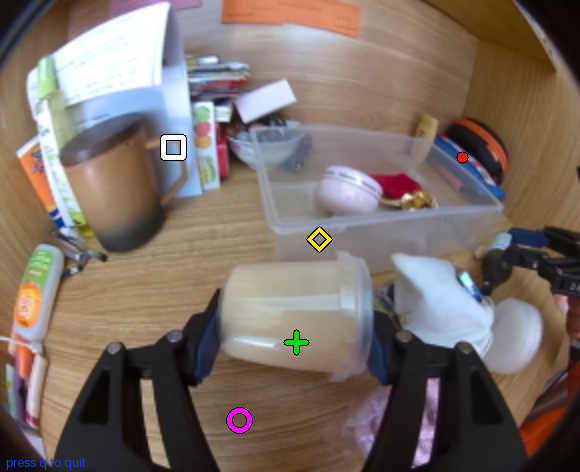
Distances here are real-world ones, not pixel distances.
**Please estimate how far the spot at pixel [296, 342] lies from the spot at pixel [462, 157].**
About 42.9 cm, straight-line.

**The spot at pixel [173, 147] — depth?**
The depth is 18.3 cm.

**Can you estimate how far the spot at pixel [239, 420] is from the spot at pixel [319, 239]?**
It's about 12.6 cm.

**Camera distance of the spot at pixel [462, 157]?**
Roughly 30.4 cm from the viewpoint.

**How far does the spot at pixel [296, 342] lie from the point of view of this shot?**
8.7 cm from the camera.

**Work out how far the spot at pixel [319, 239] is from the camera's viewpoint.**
I'd estimate 13.2 cm.

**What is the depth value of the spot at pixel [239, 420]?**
About 10.0 cm from the camera.

